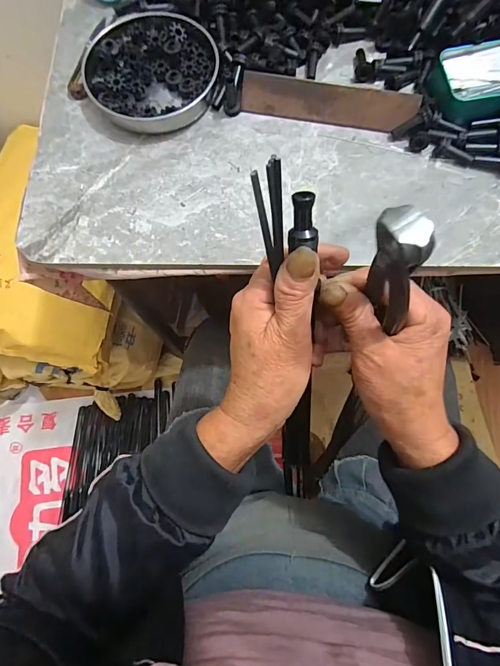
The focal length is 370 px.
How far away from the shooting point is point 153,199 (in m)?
0.38

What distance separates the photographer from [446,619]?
0.21m

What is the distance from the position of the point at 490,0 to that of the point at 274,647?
60.7 cm

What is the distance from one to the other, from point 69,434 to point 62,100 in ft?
3.04

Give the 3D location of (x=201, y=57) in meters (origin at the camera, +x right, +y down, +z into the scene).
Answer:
(-0.054, -0.307, 0.417)

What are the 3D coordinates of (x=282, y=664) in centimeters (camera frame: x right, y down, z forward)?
(1.8, 18.5, 20.9)

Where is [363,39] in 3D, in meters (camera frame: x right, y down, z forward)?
(0.132, -0.341, 0.436)

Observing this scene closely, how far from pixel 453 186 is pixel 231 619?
1.378ft

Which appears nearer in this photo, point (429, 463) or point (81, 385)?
point (429, 463)

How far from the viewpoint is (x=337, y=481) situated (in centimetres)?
50.9

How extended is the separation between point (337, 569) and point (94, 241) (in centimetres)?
37.2

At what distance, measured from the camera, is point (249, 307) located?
237mm

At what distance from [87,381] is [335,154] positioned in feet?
2.82

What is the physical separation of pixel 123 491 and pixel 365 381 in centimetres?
17.2

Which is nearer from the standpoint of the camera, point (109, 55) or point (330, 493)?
point (109, 55)

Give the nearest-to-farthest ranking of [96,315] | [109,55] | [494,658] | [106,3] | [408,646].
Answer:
[494,658] < [408,646] < [109,55] < [106,3] < [96,315]

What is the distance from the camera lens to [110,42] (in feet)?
1.35

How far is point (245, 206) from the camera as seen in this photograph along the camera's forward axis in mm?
376

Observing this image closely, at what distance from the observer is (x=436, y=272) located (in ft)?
1.25

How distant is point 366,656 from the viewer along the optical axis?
0.21m

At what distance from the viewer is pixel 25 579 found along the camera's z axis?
0.24 m

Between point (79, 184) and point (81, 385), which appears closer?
point (79, 184)

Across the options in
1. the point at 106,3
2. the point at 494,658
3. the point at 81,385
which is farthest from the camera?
the point at 81,385
